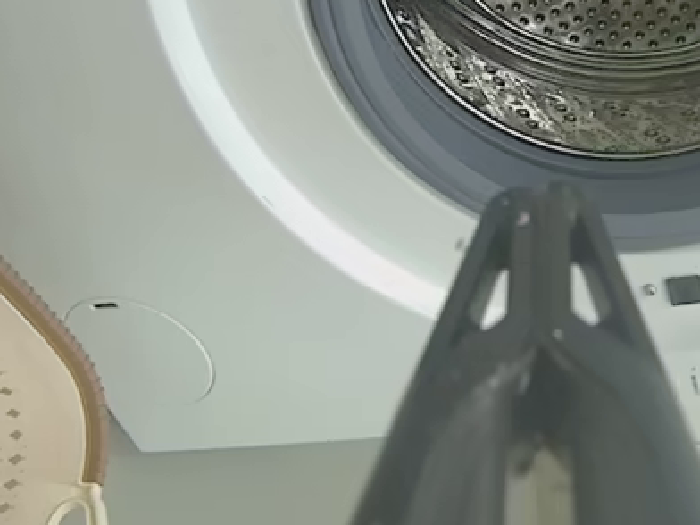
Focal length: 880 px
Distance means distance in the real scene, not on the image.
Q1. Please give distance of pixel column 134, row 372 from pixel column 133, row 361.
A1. 0.012 m.

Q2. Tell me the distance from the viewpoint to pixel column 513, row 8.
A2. 0.848 m.

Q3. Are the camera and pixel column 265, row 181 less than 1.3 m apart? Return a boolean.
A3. True

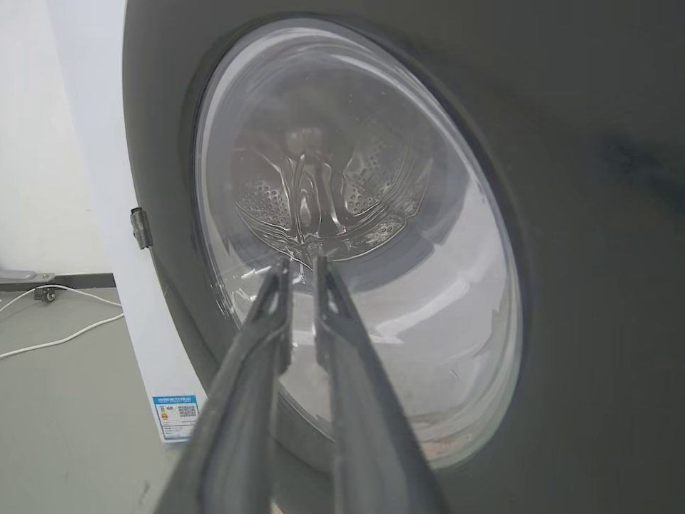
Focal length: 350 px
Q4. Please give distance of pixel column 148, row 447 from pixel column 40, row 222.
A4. 0.763 m.

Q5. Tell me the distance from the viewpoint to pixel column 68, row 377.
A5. 0.743 m.

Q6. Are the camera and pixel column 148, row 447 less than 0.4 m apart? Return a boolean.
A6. False

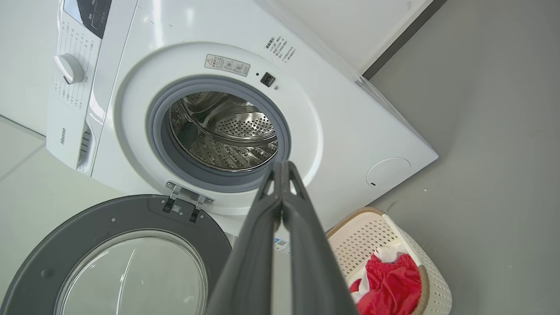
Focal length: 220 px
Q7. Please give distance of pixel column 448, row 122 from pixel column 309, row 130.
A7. 0.406 m.

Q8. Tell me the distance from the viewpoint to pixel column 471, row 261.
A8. 0.408 m.

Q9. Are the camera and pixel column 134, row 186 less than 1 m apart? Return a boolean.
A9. True

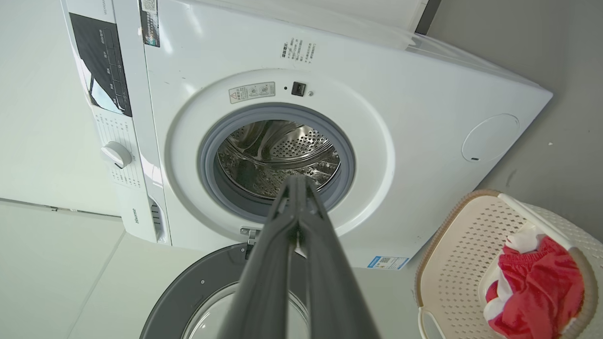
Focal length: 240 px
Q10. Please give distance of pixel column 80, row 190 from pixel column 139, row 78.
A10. 1.151 m.

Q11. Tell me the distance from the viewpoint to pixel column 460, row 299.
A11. 0.528 m.

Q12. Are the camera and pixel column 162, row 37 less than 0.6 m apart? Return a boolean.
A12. True

